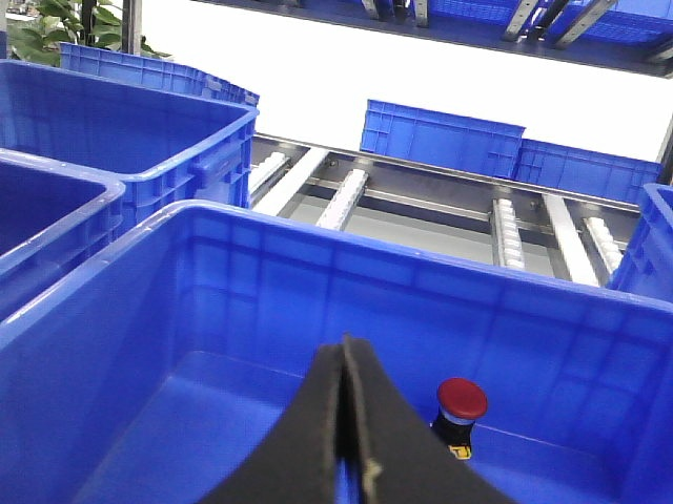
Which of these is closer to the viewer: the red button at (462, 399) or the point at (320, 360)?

The point at (320, 360).

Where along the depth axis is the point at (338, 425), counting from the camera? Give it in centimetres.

About 8.6 cm.

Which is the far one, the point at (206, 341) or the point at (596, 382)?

The point at (206, 341).

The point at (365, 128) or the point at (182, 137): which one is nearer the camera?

The point at (182, 137).

